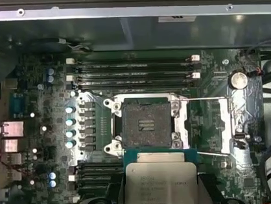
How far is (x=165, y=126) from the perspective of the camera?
1.012 feet

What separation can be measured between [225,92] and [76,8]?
0.213 metres

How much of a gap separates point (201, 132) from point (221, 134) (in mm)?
24

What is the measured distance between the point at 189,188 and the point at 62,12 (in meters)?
0.137

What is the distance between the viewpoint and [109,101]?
12.41 inches

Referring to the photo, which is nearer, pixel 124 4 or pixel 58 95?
pixel 124 4

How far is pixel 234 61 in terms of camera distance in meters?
0.310

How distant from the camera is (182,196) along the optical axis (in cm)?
15.4

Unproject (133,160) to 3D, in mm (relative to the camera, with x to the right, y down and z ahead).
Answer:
(-1, 35, 159)

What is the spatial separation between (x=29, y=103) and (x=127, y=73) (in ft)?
0.414

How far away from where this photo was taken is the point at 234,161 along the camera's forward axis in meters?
0.310

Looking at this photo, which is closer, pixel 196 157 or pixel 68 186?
pixel 196 157

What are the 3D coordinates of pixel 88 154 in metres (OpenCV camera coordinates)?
(-0.057, 0.063, 0.318)

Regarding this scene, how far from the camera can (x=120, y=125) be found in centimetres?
31.3

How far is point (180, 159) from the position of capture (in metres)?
0.158

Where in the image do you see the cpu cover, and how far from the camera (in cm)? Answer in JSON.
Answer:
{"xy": [215, 125], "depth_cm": 31.1}

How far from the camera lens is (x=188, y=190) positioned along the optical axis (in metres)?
0.154

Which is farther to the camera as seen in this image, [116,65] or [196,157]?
[116,65]
